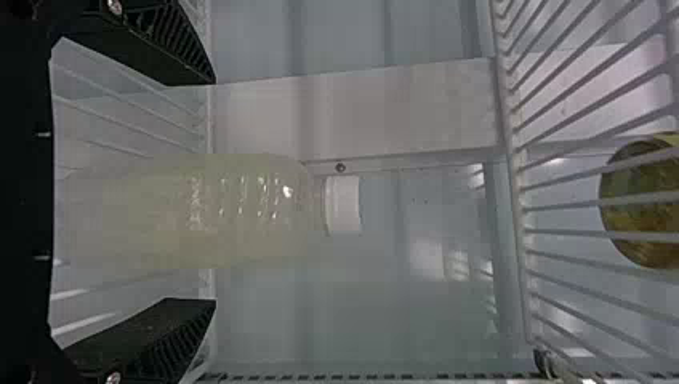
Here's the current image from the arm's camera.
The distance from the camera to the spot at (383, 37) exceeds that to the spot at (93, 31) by 23.6 cm.
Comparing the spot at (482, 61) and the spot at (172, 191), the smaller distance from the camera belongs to the spot at (172, 191).
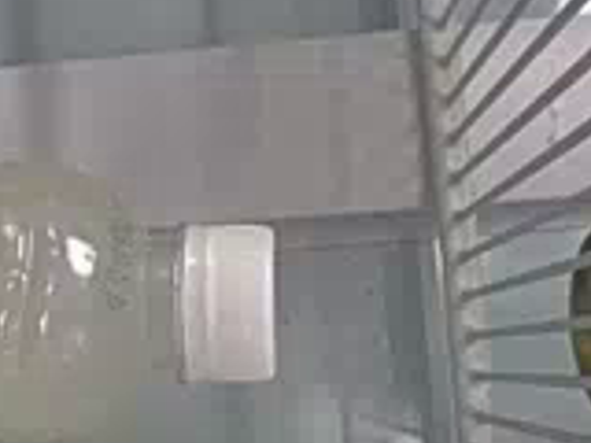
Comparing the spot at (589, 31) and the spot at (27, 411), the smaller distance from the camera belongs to the spot at (27, 411).
